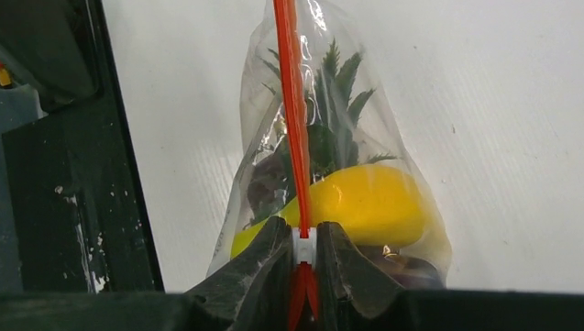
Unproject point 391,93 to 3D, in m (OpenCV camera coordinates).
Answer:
(0.096, -0.068, 0.375)

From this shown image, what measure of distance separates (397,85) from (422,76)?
2.5 centimetres

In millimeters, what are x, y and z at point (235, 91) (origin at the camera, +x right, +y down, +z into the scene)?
(-57, -75, 408)

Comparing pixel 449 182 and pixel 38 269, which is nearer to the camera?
pixel 449 182

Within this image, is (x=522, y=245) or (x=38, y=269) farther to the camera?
(x=38, y=269)

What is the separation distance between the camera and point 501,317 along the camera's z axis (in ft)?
0.100

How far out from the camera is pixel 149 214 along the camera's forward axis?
0.392m

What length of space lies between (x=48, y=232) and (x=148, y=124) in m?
0.148

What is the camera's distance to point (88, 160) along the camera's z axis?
0.418 m

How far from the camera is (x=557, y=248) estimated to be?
314 mm

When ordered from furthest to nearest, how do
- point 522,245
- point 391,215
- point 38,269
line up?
point 38,269 → point 522,245 → point 391,215

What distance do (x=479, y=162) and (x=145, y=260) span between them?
32.3 cm

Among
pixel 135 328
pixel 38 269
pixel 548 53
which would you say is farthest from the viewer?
pixel 38 269

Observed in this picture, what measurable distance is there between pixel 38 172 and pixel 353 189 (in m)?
0.396

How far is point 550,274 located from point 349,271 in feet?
1.007

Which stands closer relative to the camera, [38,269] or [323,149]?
[323,149]

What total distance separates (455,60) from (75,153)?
394 millimetres

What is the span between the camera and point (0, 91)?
462 mm

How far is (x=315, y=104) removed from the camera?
174mm

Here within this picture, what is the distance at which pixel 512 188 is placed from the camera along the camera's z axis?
33.3 cm

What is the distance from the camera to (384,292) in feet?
0.250

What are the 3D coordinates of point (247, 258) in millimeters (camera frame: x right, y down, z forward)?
(-11, 23, 99)

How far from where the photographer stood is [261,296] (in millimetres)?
77
